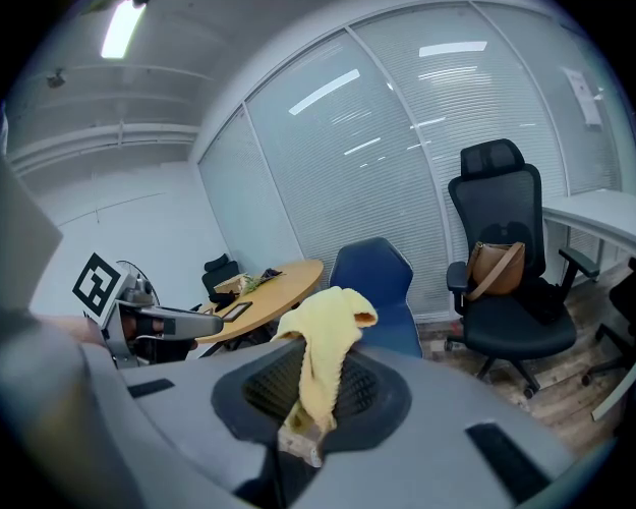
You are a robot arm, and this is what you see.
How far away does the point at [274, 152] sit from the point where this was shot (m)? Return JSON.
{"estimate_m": 1.099}
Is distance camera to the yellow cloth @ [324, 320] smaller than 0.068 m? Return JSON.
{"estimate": false}
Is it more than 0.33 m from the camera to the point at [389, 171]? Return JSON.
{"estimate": true}
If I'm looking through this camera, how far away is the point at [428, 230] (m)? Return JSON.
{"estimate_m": 0.795}
